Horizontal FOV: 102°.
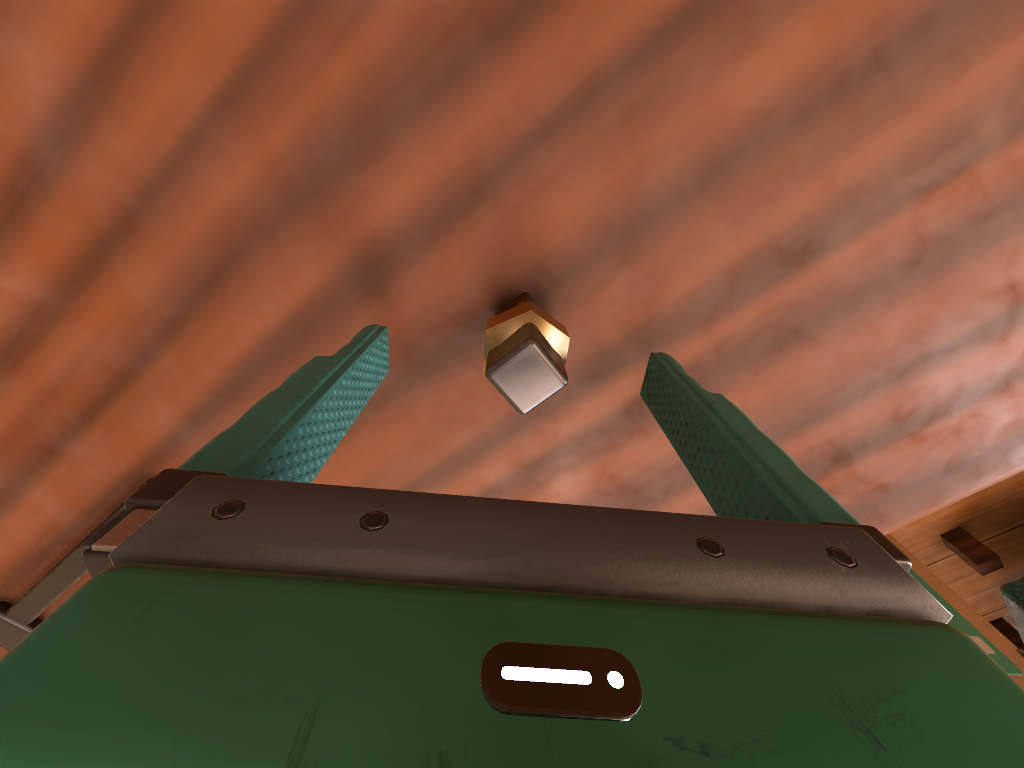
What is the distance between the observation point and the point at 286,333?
9.00 inches

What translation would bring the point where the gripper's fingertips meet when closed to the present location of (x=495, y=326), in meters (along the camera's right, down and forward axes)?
(-0.010, -0.012, -0.040)

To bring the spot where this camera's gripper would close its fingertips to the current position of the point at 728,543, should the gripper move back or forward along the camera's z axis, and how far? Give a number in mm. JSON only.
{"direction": "back", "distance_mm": 134}

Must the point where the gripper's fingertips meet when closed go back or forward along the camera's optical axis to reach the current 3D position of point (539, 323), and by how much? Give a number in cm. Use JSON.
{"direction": "back", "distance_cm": 4.1}

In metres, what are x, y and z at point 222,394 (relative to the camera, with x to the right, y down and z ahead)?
(-0.171, 0.006, 0.244)

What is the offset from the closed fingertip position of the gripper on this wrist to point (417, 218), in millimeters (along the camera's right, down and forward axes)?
(-50, -70, -4)

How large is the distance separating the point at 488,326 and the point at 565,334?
3.2cm

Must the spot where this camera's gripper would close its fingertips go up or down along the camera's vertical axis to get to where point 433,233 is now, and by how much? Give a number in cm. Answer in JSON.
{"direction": "up", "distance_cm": 6.4}

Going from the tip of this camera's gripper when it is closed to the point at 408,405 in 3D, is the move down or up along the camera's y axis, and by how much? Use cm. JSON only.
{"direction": "down", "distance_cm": 2.4}

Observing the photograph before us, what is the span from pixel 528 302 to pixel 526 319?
0.051ft

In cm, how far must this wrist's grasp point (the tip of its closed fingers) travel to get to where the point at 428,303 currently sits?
5.9

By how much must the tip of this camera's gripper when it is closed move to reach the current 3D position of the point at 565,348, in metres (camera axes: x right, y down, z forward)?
(0.019, -0.003, -0.036)

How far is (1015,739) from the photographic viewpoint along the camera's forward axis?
0.159ft

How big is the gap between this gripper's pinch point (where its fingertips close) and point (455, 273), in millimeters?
57

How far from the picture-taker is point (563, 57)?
17.7cm

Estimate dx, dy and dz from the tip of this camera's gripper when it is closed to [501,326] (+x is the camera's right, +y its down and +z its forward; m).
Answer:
(-0.007, -0.012, -0.040)

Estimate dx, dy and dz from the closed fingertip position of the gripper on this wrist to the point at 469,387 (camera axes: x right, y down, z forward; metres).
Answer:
(-0.028, 0.013, 0.034)

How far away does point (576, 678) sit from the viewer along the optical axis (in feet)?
0.161

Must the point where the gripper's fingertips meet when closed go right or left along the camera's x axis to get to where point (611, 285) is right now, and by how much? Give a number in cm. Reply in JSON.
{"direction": "right", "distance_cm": 4.9}

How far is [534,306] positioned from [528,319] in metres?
0.014
